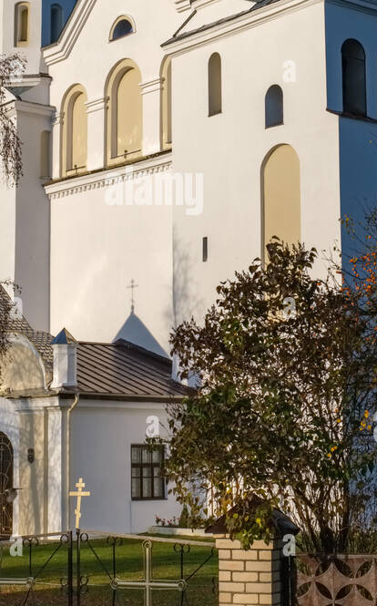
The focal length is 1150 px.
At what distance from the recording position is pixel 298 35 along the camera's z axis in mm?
25225

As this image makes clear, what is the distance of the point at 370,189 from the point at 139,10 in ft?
34.0

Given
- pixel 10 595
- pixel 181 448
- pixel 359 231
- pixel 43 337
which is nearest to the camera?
pixel 181 448

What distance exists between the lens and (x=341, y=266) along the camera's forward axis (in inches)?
914

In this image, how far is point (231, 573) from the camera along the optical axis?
9612 millimetres

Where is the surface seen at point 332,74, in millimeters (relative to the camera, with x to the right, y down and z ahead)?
(3115, -4929, 24680)

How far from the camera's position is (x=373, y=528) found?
11.5m

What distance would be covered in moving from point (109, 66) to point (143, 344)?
26.5ft

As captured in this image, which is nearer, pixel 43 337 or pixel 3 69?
pixel 3 69

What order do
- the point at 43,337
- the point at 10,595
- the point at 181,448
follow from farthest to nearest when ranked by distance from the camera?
the point at 43,337, the point at 10,595, the point at 181,448

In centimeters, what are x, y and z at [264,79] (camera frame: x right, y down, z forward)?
(173, -506, 2593)

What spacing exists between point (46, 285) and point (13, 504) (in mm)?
9308

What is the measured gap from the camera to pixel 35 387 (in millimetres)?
25820

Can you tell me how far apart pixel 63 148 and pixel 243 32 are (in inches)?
340

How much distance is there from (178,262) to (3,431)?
577 cm

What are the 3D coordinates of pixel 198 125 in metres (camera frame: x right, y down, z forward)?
(0.25, -4.26, 27.44)

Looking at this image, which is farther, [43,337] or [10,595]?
[43,337]

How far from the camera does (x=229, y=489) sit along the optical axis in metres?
10.5

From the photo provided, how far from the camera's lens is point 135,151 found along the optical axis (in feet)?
102

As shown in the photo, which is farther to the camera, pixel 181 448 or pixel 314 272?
pixel 314 272

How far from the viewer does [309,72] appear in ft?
81.6

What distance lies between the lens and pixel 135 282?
30.4 meters

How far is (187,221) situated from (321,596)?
18594 mm
